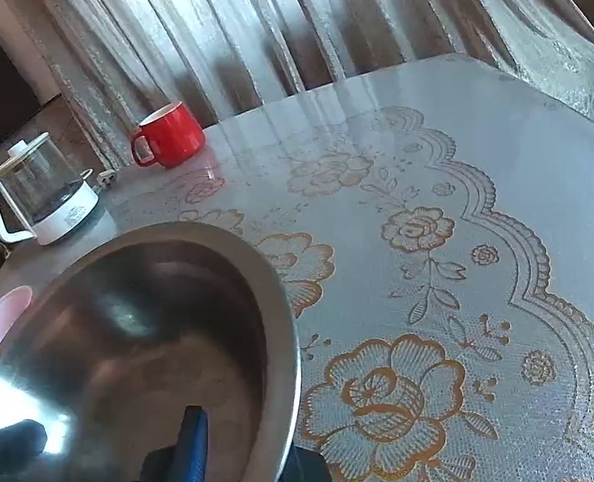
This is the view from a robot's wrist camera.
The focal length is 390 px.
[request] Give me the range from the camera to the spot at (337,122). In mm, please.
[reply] 511
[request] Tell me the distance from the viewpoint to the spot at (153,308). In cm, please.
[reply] 16.9
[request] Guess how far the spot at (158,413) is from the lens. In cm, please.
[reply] 14.7
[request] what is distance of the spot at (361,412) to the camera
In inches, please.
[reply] 7.5
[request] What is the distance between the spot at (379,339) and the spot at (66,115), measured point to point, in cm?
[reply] 203.6
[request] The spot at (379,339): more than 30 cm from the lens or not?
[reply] Nope.
